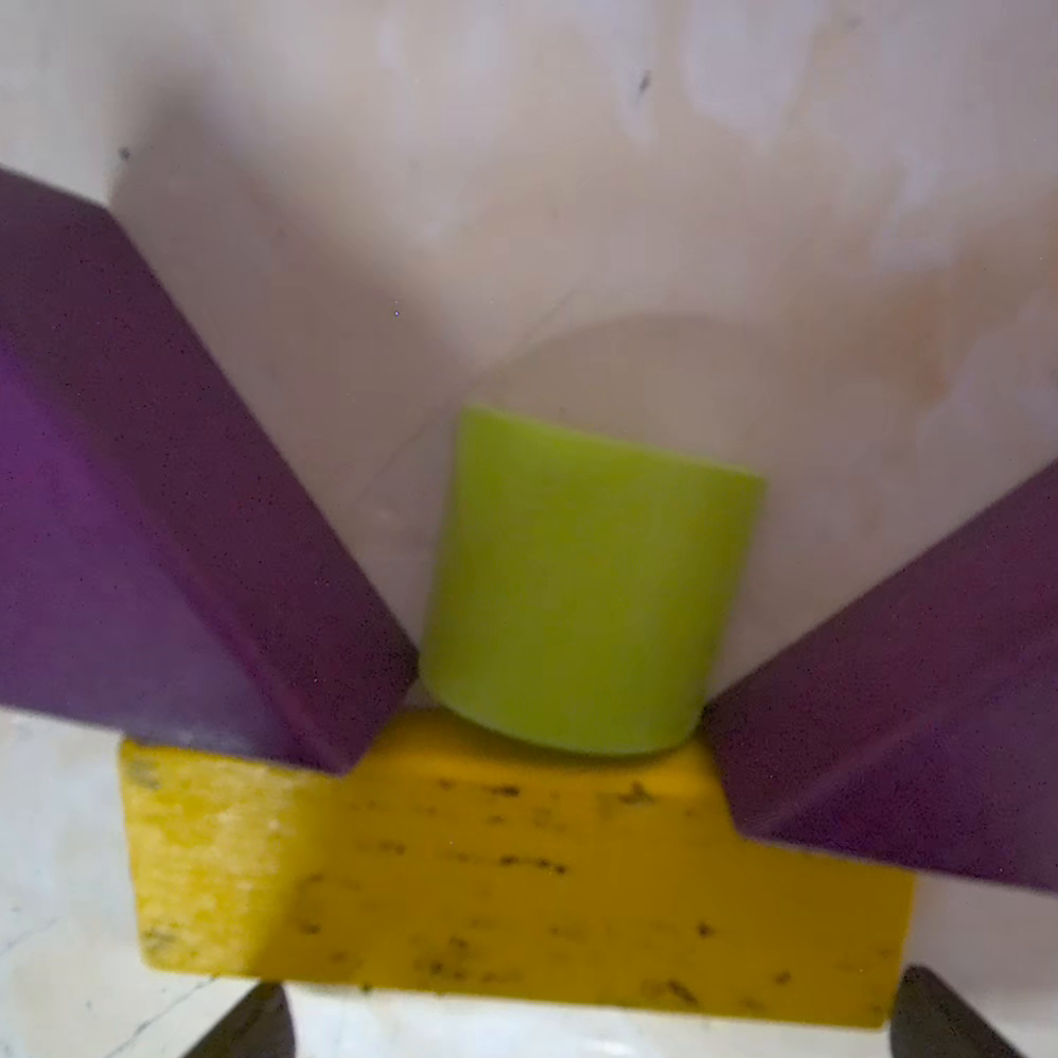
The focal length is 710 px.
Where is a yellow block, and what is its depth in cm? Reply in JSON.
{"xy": [481, 867], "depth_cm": 8.0}
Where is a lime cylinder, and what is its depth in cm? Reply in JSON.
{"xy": [601, 659], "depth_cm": 7.2}
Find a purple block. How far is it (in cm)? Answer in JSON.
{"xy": [121, 576], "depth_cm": 6.2}
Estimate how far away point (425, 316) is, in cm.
8.2
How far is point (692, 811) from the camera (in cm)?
7.8
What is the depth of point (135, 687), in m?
0.064
